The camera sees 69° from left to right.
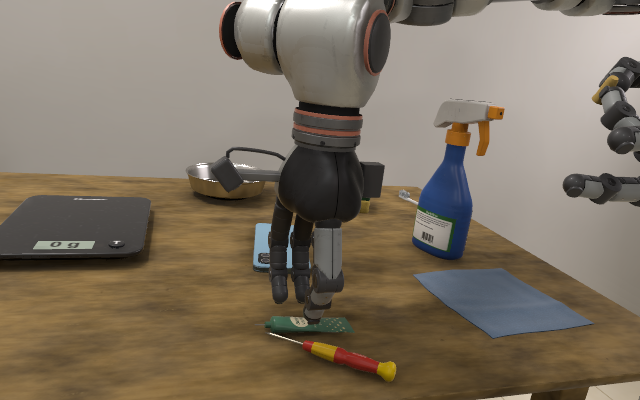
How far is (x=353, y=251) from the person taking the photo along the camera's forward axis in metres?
0.665

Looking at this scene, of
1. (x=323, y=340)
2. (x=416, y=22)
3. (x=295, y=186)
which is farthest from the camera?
(x=416, y=22)

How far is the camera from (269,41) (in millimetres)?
378

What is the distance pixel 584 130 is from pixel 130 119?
145.1cm

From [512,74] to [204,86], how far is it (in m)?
0.940

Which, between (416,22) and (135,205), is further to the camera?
(135,205)

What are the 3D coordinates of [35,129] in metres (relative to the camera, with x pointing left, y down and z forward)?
(0.693, -0.172, 1.139)

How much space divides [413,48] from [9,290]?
117.7 cm

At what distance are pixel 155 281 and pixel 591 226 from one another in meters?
1.717

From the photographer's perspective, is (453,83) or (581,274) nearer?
(453,83)

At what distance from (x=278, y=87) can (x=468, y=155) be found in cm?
65.6

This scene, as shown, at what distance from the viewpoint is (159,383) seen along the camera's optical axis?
1.188ft

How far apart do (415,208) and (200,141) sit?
0.637 m

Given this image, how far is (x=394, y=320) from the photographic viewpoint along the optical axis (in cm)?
49.3

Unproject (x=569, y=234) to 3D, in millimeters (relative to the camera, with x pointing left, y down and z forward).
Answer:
(-923, 128, 1729)

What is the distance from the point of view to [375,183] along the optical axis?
16.78 inches

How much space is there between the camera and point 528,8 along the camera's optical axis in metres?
1.409

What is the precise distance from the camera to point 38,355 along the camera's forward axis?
378 mm

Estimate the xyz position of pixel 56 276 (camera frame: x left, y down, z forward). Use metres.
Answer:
(0.284, 0.082, 0.504)

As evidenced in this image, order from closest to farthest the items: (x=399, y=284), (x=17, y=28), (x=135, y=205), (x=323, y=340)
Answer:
(x=323, y=340), (x=399, y=284), (x=135, y=205), (x=17, y=28)

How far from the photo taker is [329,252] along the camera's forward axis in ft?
1.263

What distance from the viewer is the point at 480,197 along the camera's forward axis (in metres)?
1.568

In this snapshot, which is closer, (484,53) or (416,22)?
(416,22)
